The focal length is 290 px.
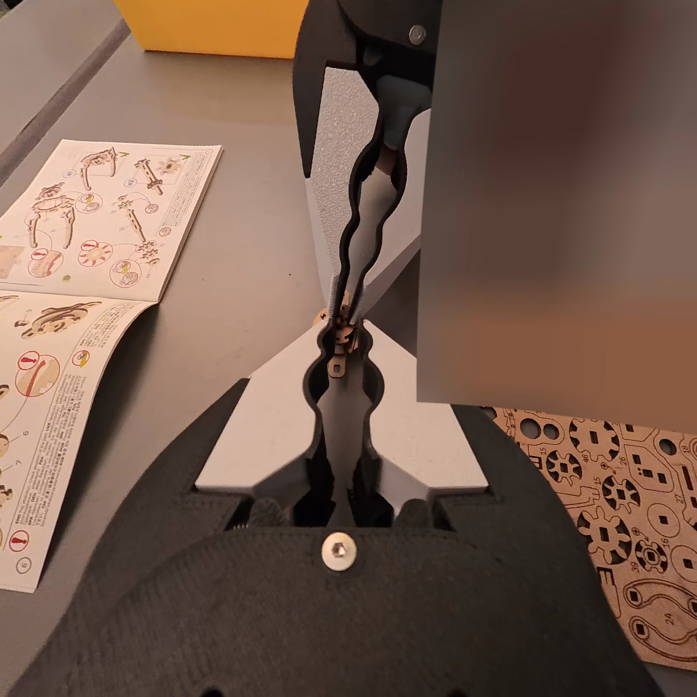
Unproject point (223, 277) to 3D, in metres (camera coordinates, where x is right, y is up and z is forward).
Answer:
(-0.083, 0.047, 0.194)

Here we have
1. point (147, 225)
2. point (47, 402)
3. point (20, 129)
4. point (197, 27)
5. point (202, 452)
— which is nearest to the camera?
point (202, 452)

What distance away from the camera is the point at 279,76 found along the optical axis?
0.289 m

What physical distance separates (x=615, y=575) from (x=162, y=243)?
1.005 ft

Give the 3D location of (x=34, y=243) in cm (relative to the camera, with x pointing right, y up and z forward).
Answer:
(-22.0, 7.4, 20.4)

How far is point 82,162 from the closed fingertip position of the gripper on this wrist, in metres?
0.275

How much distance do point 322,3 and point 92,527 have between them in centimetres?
24.4

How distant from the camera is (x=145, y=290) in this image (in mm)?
188

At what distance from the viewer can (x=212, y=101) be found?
10.81 inches

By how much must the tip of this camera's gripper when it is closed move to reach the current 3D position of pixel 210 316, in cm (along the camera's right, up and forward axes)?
(-8.5, 0.6, 2.9)

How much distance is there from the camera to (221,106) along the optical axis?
27.1 centimetres

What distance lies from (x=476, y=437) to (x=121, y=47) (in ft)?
1.674

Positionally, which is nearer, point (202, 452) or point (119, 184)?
point (202, 452)

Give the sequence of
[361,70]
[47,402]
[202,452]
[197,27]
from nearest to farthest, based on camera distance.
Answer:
[202,452]
[361,70]
[47,402]
[197,27]

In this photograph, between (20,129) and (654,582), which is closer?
(654,582)

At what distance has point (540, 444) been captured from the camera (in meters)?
0.146

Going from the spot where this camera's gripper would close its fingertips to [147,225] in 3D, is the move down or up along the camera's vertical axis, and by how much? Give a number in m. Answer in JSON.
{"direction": "up", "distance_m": 0.074}

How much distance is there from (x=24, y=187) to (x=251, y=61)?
0.240 meters

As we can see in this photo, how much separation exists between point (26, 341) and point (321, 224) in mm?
171

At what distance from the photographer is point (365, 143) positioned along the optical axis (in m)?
0.123

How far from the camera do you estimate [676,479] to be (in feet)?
0.452

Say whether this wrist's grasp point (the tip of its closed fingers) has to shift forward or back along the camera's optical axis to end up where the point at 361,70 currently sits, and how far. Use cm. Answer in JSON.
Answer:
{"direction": "back", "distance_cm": 3.0}

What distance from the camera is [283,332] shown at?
0.176 m

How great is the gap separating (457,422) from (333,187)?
109 mm

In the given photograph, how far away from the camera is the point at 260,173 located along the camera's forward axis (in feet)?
0.766

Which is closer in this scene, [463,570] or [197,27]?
[463,570]

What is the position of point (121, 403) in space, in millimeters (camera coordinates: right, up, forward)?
(-125, -30, 160)
